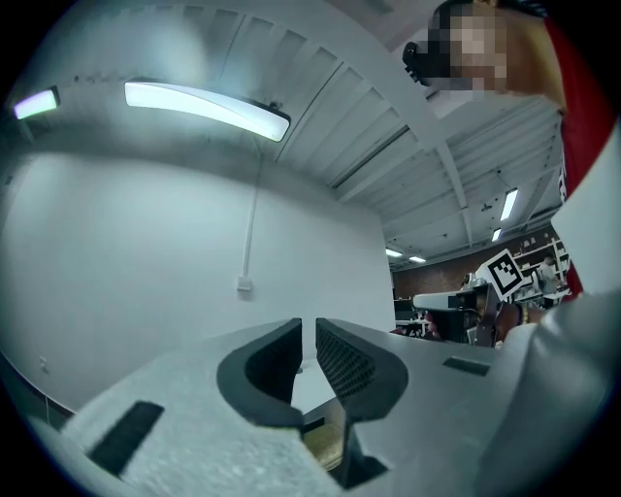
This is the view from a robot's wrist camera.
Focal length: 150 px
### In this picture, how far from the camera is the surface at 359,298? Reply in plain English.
The surface at 359,298 sits about 1606 millimeters away.

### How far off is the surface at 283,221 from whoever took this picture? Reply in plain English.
The camera is 1343 millimeters from the surface at 283,221.

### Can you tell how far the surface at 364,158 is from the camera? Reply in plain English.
1480 millimeters from the camera.

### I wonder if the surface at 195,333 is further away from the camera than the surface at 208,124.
No.

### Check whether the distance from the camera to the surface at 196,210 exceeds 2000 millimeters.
No.

